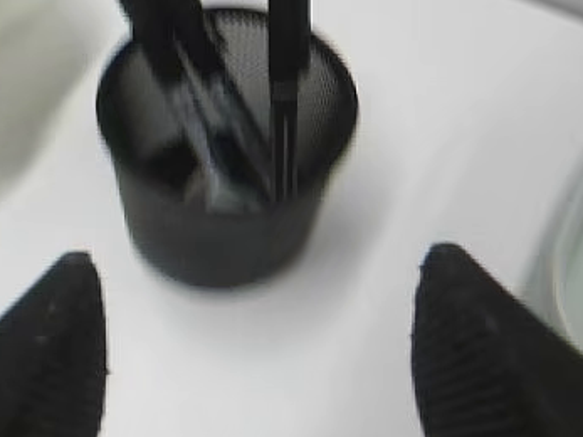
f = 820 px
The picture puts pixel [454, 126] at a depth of thirty-five centimetres.
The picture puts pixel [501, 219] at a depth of thirty-four centimetres.
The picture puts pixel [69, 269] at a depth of eleven centimetres.
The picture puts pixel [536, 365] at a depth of nine centimetres.
